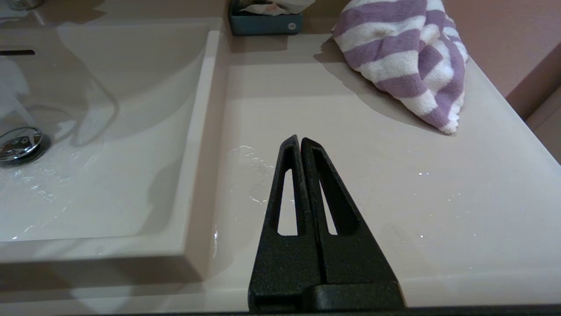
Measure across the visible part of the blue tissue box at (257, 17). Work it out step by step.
True size ≈ 11.0 cm
Edge pixels: (229, 17), (302, 17)
Size in pixels = 302 - 229 = 73 px
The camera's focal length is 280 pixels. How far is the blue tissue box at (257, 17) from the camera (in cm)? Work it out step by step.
Distance from the camera = focal length · true size / size in pixels = 280 · 11.0 / 73 = 42.2 cm
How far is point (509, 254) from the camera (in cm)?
24.0
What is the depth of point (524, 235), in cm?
25.1
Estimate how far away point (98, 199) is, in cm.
31.9
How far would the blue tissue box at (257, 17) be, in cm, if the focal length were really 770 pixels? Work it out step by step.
Distance from the camera = focal length · true size / size in pixels = 770 · 11.0 / 73 = 116.0 cm
